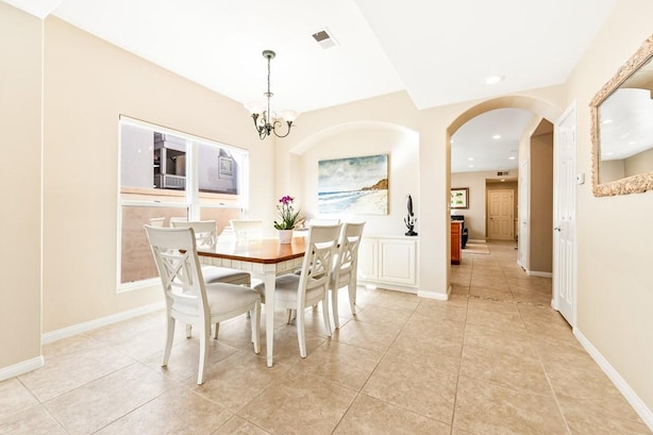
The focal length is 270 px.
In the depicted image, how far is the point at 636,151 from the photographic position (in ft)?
5.07

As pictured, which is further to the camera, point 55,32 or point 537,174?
point 537,174

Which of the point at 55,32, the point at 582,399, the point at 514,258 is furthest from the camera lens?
the point at 514,258

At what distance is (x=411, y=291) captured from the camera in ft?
12.0

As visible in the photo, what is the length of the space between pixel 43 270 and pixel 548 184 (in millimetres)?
6746

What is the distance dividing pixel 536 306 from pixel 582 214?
1348mm

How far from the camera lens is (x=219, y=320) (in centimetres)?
175

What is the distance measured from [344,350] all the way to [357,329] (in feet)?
1.38

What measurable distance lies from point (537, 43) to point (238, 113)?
3587 millimetres

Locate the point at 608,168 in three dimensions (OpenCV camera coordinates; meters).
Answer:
(1.94, -0.34, 1.86)

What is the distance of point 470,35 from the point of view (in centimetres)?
209

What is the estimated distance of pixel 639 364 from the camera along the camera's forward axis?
1.50m

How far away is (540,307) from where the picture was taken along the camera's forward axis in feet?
10.1

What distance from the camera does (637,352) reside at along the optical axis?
152 centimetres

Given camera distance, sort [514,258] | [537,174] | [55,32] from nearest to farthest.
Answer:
1. [55,32]
2. [537,174]
3. [514,258]

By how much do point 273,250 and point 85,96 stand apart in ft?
7.63

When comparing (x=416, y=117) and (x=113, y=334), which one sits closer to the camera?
(x=113, y=334)

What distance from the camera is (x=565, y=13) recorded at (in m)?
1.86

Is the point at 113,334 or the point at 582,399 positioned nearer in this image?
the point at 582,399

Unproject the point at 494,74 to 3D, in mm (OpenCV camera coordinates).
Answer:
(1661, -1418, 2669)

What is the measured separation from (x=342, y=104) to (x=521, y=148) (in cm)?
414

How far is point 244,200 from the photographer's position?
4.28m

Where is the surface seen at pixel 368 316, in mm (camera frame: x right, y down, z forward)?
(438, 1045, 2821)
